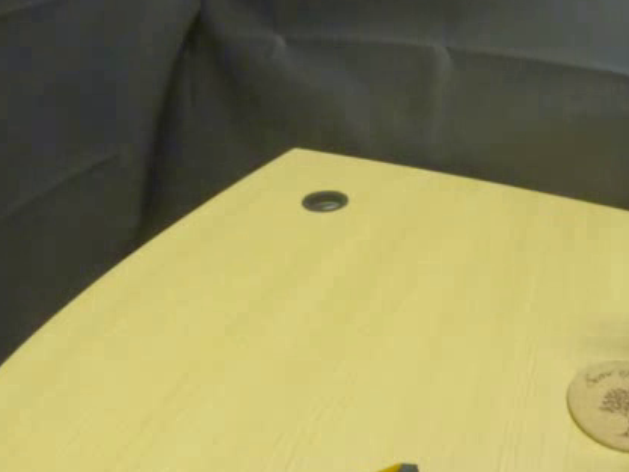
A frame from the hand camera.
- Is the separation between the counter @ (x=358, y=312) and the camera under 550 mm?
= yep
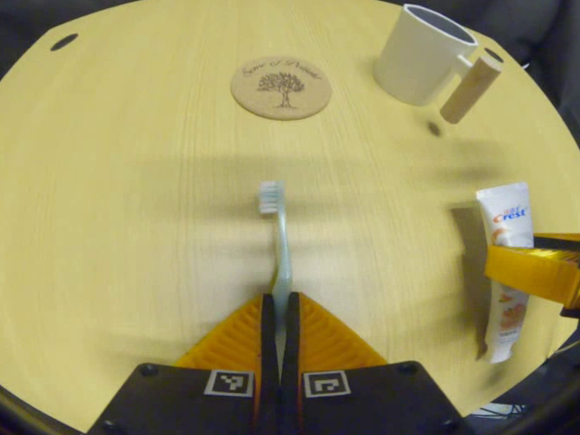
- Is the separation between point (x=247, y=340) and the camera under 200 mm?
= yep
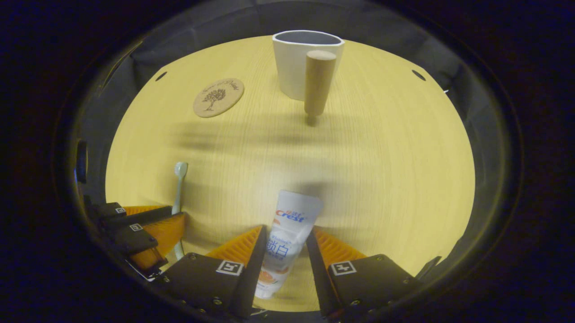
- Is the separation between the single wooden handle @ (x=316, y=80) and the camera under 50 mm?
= nope
